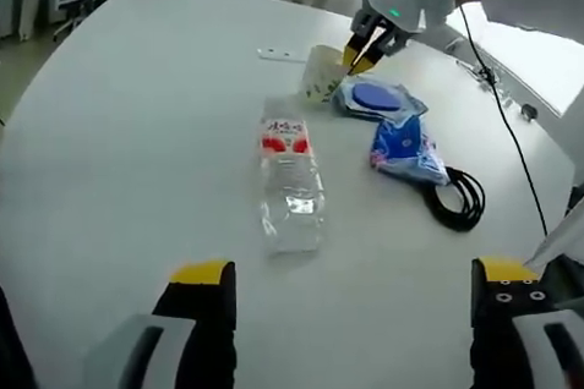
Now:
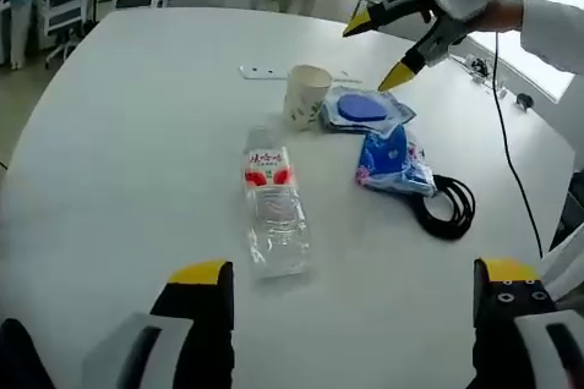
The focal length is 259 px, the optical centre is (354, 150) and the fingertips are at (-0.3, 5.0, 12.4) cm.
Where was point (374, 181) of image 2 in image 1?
[388, 165]
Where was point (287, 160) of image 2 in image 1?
[306, 132]
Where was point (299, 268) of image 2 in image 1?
[314, 243]
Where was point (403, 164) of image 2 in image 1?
[417, 152]
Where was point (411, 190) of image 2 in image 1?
[424, 178]
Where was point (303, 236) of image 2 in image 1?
[319, 209]
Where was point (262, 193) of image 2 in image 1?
[280, 161]
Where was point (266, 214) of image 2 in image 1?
[283, 181]
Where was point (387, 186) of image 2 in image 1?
[401, 171]
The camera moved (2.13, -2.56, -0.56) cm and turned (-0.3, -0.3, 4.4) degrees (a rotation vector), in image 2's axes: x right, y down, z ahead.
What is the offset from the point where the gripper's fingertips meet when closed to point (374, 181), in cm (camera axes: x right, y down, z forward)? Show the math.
In image 1: (388, 165)
Lens distortion: small
Corrected for the turn = (388, 165) rotated by (0.3, 0.3, -4.4) degrees = (390, 161)
Disparity in y = 161 - 181 = -20 px
Pixels from centre = 161 - 150 = 11 px
Depth = (focal length * move down - pixels from centre * move ahead) / disparity = (259 * (-2.56) - 11 * (-0.56)) / (-20) = (-663.04 - (-6.16)) / (-20) = -656.88 / (-20) = 32.8 cm
Right of the camera = (x - centre x) * depth / focal length = (374 - 354) * 32.8 / 259 = 2.5 cm
Down from the camera = (y - centre y) * depth / focal length = (181 - 150) * 32.8 / 259 = 3.9 cm
Offset = (right, down, depth) - fingertips = (2.5, 3.9, 32.8) - (-0.3, 5.0, 12.4) = (2.8, -1.1, 20.4) cm
Between the fingers? no
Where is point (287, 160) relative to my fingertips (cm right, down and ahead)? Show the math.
In image 1: (306, 132)
Lens distortion: small
Corrected for the turn = (306, 132) rotated by (0.3, 0.3, -4.4) degrees = (306, 134)
Disparity in y = 134 - 160 = -26 px
Pixels from centre = 134 - 150 = -16 px
Depth = (focal length * move down - pixels from centre * move ahead) / disparity = (259 * (-2.56) - (-16) * (-0.56)) / (-26) = (-663.04 - 8.96) / (-26) = -672 / (-26) = 25.8 cm
Right of the camera: about -6.9 cm
Down from the camera: about 1.0 cm
Offset = (right, down, depth) - fingertips = (-6.9, 1.0, 25.8) - (-0.3, 5.0, 12.4) = (-6.6, -4.0, 13.4) cm
Between the fingers? no
